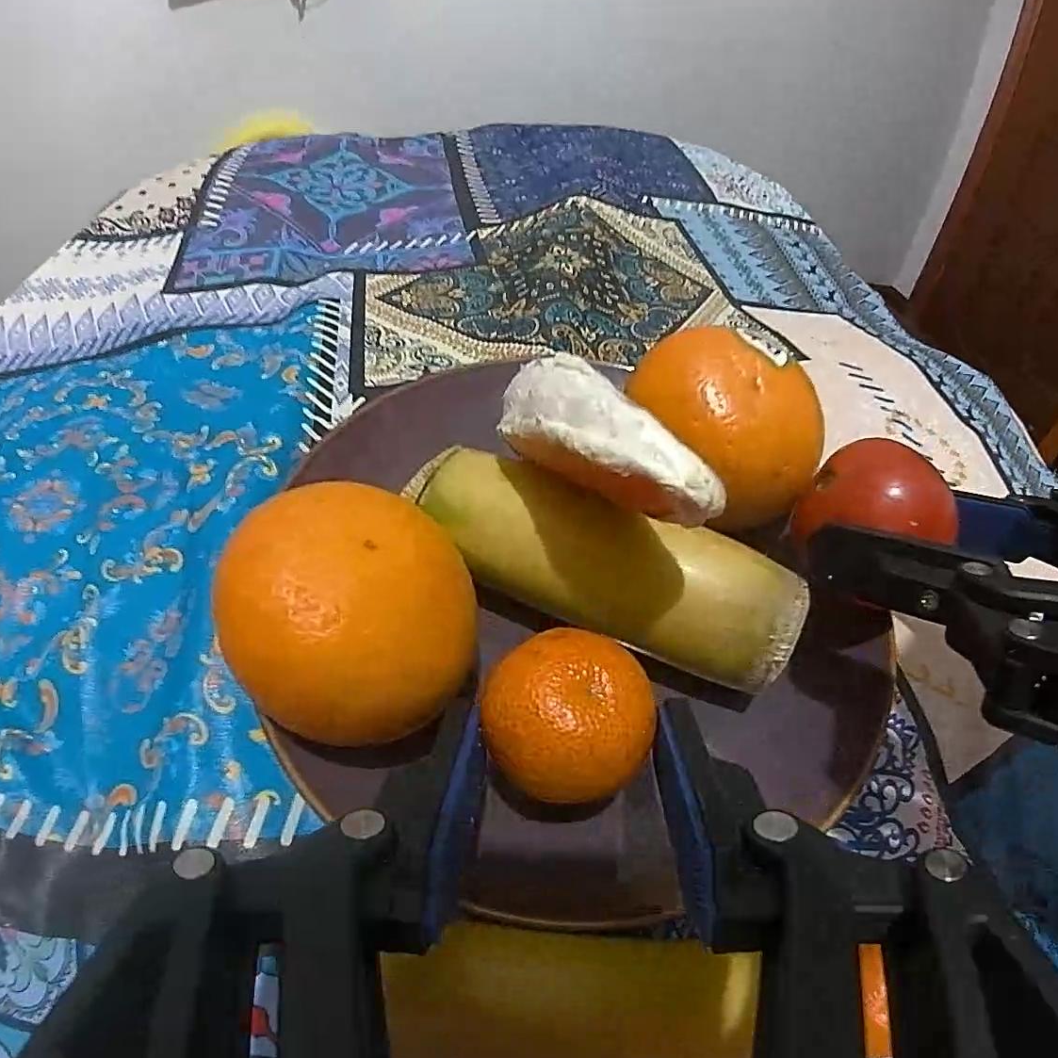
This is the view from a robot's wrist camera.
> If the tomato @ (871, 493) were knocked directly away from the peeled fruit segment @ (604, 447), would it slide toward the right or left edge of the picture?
right
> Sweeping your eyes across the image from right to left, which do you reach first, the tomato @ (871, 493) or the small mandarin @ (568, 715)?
the tomato
